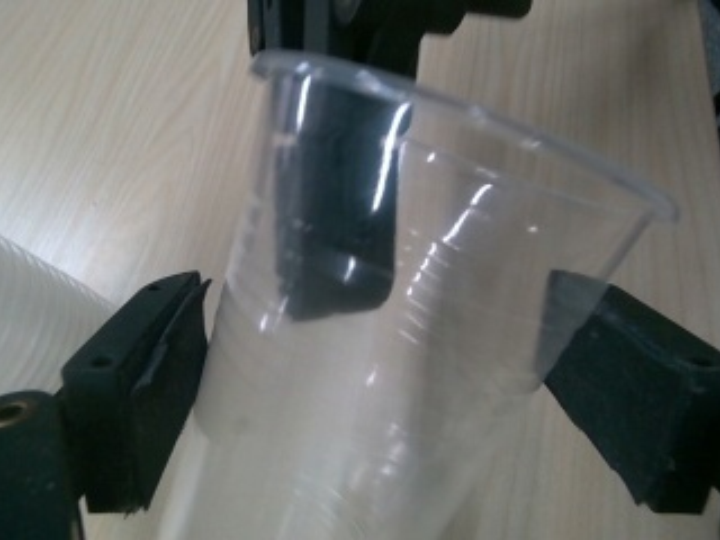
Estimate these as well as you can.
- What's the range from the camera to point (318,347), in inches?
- 3.9 inches.
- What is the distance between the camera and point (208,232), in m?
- 0.222 metres.
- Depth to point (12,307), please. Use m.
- 0.143 metres.
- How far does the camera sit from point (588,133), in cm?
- 19.2 centimetres.
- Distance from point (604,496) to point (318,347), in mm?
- 93 millimetres.
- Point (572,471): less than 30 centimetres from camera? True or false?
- True.
